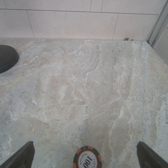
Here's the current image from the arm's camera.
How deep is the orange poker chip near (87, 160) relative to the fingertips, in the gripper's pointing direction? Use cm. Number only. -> 2.7
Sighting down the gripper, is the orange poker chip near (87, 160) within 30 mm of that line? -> no
